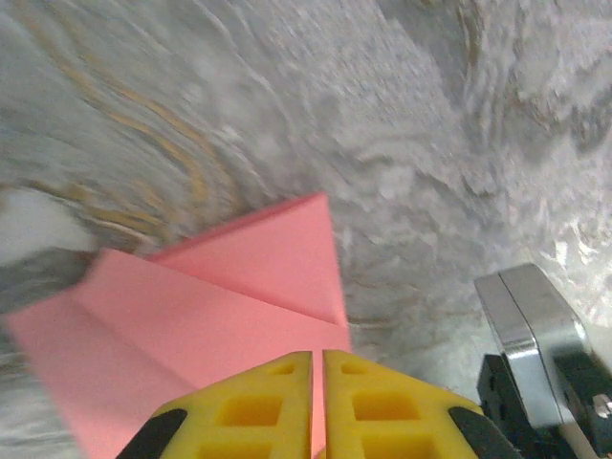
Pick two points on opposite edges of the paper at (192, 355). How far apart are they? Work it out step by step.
True size ≈ 10.4 cm
Edge pixels: (51, 394), (343, 315)
Apparent size = √((343 − 51)² + (394 − 315)²) = 302 px
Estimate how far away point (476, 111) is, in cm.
19.9
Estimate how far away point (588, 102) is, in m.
0.297
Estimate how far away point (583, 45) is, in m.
0.272
